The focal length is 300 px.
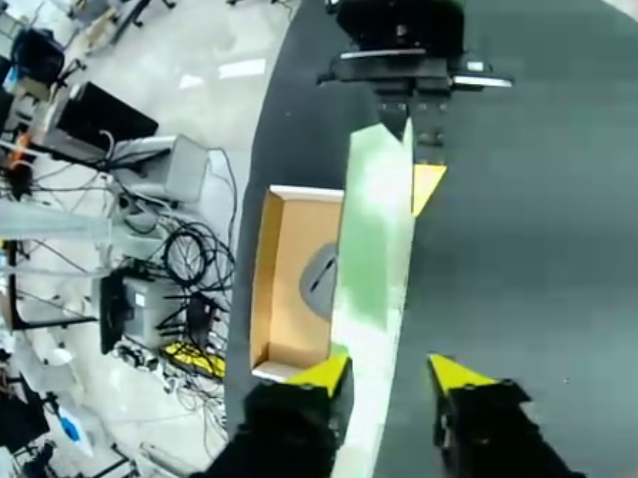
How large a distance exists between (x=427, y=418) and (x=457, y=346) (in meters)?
0.096

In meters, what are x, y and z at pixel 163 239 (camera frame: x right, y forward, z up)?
(-0.656, 1.130, 0.001)

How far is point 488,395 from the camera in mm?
67

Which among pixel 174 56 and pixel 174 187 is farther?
pixel 174 56

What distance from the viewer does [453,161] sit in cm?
29.9

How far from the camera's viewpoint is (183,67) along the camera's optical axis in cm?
144.1

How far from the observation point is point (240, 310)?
349 mm

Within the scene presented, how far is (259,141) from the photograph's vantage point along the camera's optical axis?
1.187 feet

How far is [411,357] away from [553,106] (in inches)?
14.33

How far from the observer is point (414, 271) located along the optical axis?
0.300 m

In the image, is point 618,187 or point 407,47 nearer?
point 407,47

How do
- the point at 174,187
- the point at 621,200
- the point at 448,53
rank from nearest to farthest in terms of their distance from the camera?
the point at 448,53
the point at 621,200
the point at 174,187

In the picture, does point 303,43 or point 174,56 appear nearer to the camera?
point 303,43

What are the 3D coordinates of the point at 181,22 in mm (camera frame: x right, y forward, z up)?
(-1077, 1547, 1488)

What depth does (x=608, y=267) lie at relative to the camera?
0.235m

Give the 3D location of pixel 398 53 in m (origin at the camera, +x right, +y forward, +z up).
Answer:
(0.046, 0.166, 0.124)

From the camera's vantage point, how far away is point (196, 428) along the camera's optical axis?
1.228 m

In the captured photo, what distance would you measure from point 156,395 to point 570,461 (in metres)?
1.760

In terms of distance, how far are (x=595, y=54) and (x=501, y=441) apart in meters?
0.552

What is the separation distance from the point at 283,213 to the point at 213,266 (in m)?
0.858

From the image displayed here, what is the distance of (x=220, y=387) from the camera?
1.179 m

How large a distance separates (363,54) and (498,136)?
0.692 feet

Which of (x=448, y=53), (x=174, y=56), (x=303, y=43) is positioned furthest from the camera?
(x=174, y=56)
